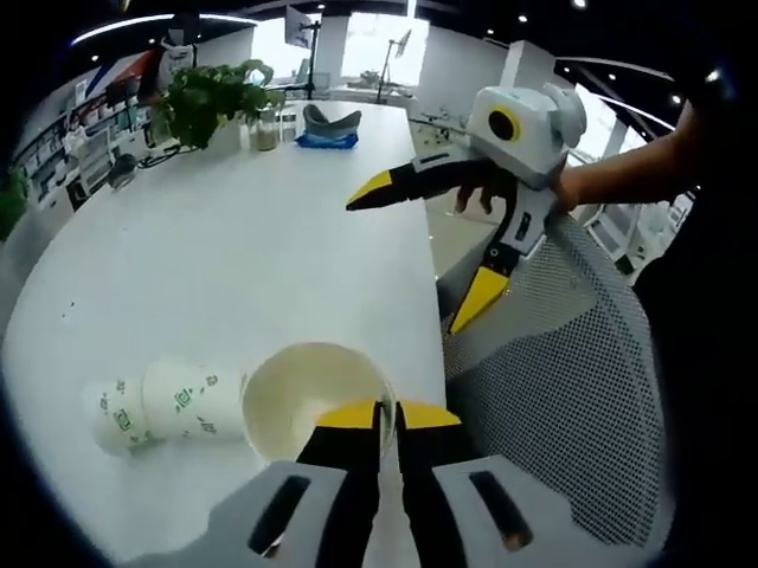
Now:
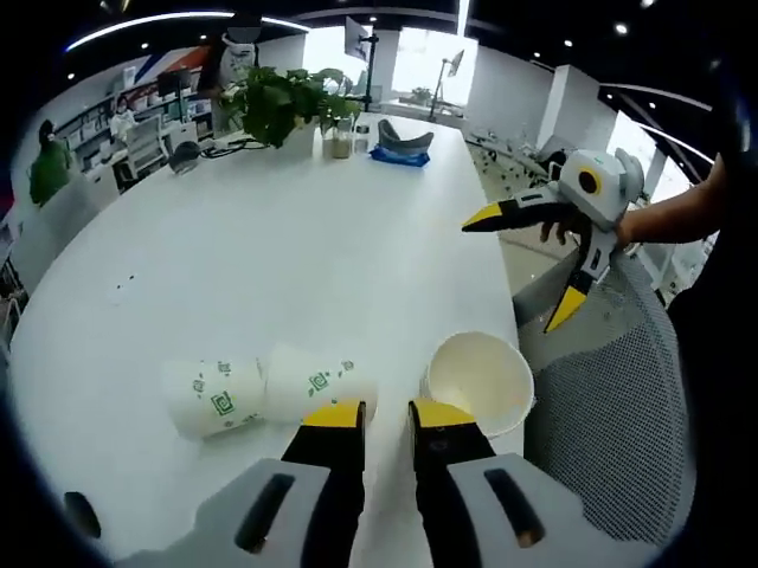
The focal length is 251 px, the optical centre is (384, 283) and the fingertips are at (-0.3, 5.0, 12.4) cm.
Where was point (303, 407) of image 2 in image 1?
[176, 423]
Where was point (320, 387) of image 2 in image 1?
[185, 404]
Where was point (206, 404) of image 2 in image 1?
[112, 420]
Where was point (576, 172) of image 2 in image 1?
[485, 114]
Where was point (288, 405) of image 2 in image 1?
[163, 421]
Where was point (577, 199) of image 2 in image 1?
[493, 151]
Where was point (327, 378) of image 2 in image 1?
[190, 395]
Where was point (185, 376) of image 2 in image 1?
[96, 396]
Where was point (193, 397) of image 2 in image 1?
[103, 414]
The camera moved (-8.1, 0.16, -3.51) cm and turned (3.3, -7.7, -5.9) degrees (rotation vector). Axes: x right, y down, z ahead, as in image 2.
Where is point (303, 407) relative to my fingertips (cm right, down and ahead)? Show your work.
Match in image 1: (176, 423)
Lens distortion: too large to triangulate
Estimated depth ≈ 15.7 cm
Right of the camera ≈ -5.8 cm
Down from the camera ≈ 8.9 cm
Offset = (right, down, depth) - fingertips = (-5.8, 8.9, 15.7) - (-0.3, 5.0, 12.4) = (-5.5, 3.9, 3.3) cm
Would the fingertips close on that exact spot? no
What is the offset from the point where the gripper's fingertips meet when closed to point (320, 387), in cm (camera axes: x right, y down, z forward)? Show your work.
Match in image 1: (185, 404)
Lens distortion: too large to triangulate
Estimated depth ≈ 16.2 cm
Right of the camera ≈ -4.5 cm
Down from the camera ≈ 7.3 cm
Offset = (right, down, depth) - fingertips = (-4.5, 7.3, 16.2) - (-0.3, 5.0, 12.4) = (-4.2, 2.3, 3.8) cm
Would the fingertips close on that exact spot? no
